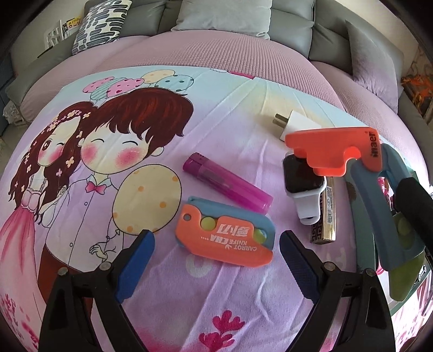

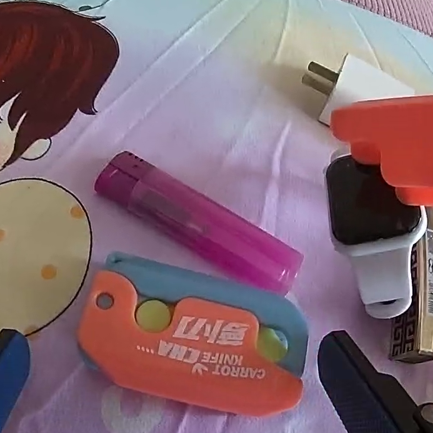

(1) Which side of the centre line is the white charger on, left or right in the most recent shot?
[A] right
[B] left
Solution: A
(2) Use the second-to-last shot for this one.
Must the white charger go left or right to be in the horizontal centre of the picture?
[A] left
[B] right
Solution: A
